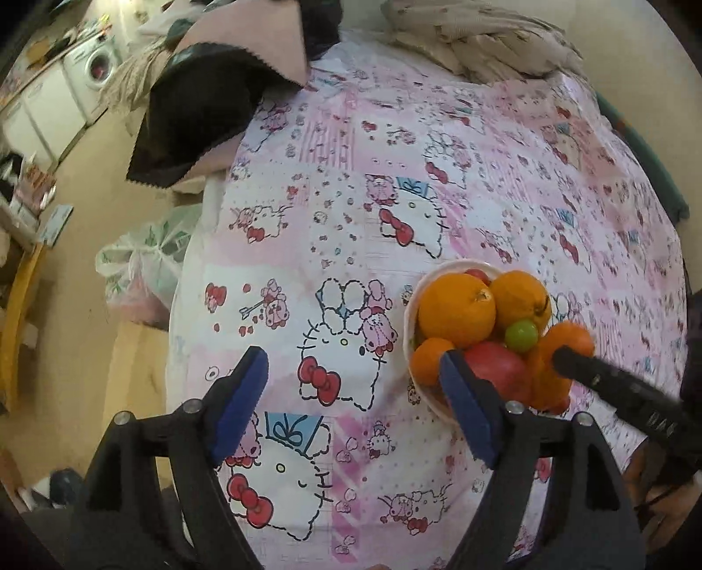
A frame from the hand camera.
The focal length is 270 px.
Measure the straight-line distance from the surface at (246, 147) to the surface at (492, 96). Answer in inches. Tell me briefly. I get 28.7 inches.
Measure the straight-line distance from the surface at (317, 162) to the surface at (252, 78). Answer in inches. Tell me briefly. I get 6.5 inches.
Measure the straight-line distance from the surface at (513, 200) to the surface at (231, 156). Answer in inches. Tell me briefly. I get 18.3 inches.
